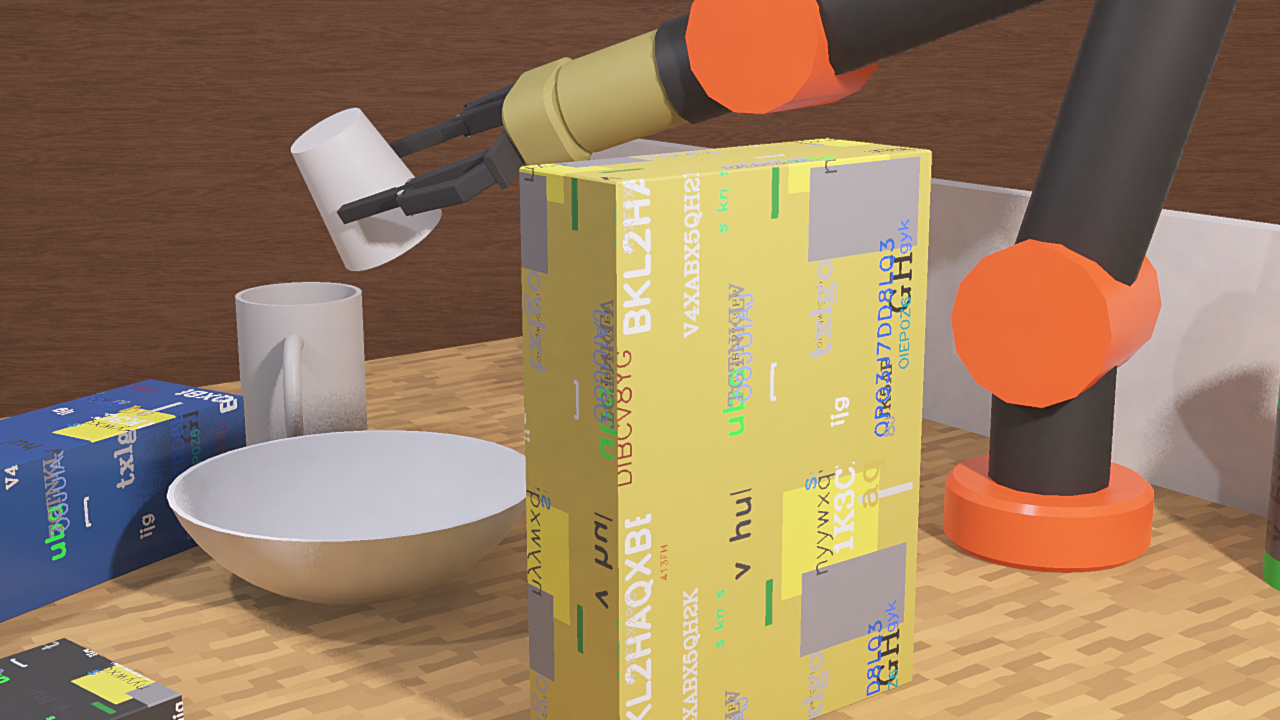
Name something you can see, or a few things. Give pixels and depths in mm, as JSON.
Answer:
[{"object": "mug", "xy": [301, 360], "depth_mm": 962}, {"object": "box", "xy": [723, 428], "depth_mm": 626}]

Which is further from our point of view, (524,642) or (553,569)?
(524,642)

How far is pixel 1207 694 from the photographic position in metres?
0.710

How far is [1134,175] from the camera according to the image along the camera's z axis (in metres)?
0.812

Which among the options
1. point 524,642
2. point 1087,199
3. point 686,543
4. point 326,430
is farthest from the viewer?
point 326,430

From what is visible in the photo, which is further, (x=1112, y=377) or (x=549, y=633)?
(x=1112, y=377)

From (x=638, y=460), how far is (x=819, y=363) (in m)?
0.092

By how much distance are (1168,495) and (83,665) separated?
61.3 cm

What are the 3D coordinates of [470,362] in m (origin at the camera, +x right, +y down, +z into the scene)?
(-0.133, 0.002, 1.305)

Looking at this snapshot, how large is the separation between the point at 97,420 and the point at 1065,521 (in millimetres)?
497

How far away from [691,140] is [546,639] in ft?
10.156

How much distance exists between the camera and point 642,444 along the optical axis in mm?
603

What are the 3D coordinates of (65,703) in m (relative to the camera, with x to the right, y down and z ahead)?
(-0.221, 0.132, 0.641)

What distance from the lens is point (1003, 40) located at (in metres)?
3.686

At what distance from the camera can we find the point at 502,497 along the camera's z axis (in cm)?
87.8

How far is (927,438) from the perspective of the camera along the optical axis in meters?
1.092

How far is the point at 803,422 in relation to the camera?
65.2cm

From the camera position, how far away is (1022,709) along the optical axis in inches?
27.40
